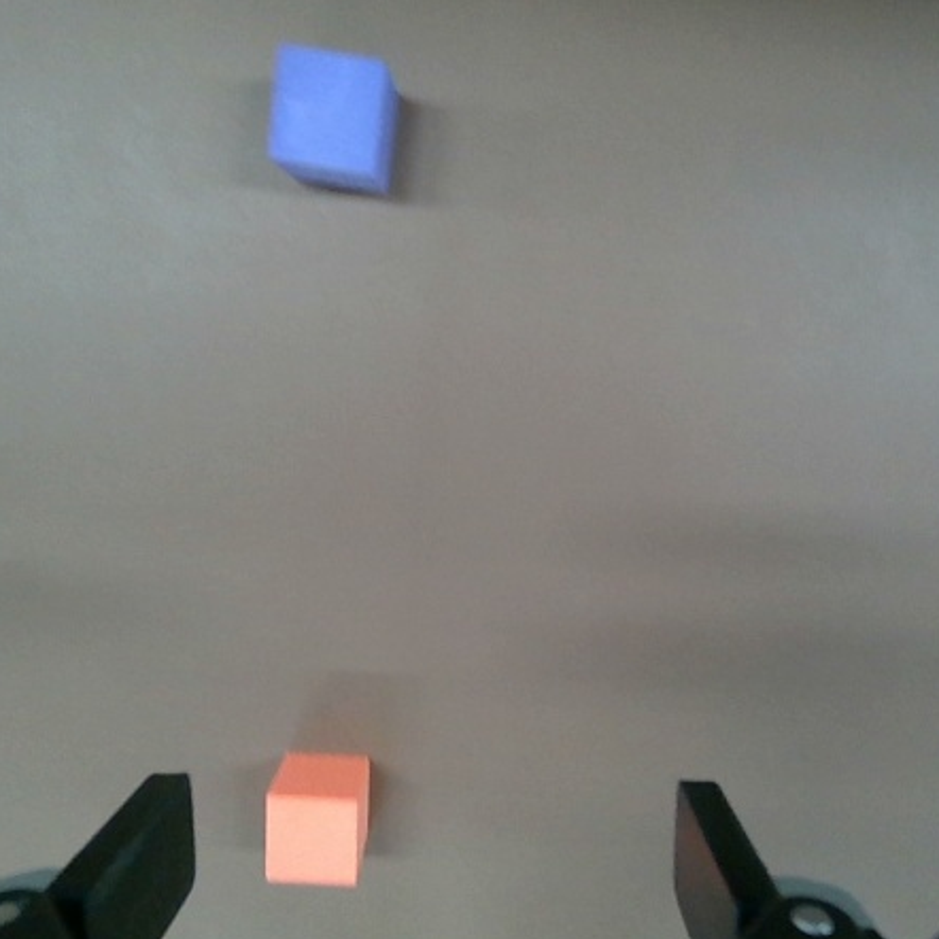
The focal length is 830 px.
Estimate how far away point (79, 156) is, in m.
0.509
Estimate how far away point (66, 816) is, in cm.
59.6
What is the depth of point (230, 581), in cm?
56.5
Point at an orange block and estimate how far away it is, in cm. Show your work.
Location: (317, 818)
Edge pixels: (314, 884), (320, 752)
Span in the image = sqrt((320 - 314)**2 + (884 - 752)**2) = 132 px
Actual span ~ 8.6 cm
Depth = focal length * actual span / span in the image = 830 * 8.6 / 132 = 54.1 cm
